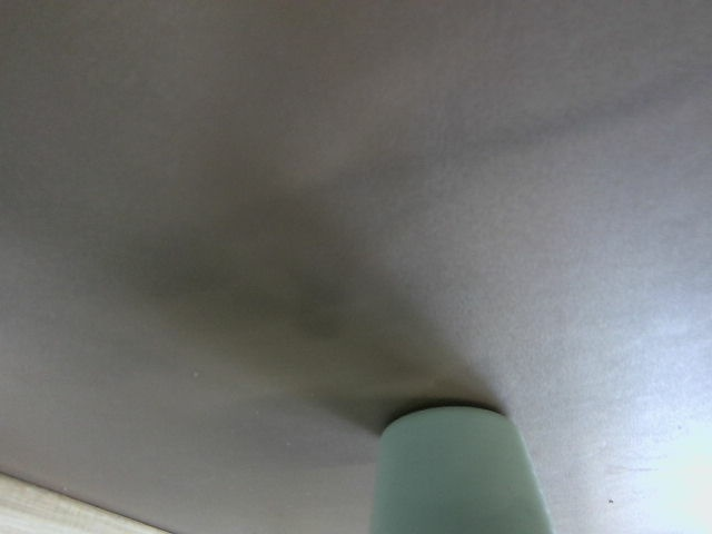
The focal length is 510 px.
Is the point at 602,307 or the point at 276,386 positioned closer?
the point at 602,307

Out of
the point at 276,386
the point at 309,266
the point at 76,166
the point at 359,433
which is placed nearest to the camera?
the point at 76,166

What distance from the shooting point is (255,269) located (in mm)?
136

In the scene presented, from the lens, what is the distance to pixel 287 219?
122mm

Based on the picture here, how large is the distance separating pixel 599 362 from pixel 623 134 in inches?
3.62

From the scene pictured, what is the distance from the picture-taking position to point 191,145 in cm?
10.6

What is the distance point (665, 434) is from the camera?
0.21 metres

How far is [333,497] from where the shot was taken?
0.28 metres

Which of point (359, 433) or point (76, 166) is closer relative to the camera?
point (76, 166)

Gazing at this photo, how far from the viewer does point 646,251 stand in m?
0.13

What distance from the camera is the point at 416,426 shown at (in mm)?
183

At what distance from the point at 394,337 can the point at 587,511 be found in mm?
216

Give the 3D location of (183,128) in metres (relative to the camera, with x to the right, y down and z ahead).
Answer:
(-0.035, -0.027, 0.103)

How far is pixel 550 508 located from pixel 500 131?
264 millimetres

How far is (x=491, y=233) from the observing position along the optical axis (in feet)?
0.41

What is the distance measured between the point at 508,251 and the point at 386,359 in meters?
0.06

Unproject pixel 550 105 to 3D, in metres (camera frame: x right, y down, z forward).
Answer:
(0.036, -0.030, 0.097)

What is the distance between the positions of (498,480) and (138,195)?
127 mm

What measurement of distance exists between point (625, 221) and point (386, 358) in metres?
0.08

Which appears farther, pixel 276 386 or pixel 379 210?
pixel 276 386

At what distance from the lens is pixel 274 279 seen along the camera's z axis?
0.458ft

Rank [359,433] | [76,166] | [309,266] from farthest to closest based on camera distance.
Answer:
[359,433] > [309,266] > [76,166]

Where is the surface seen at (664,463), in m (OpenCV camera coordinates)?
(0.142, 0.091, 0.236)
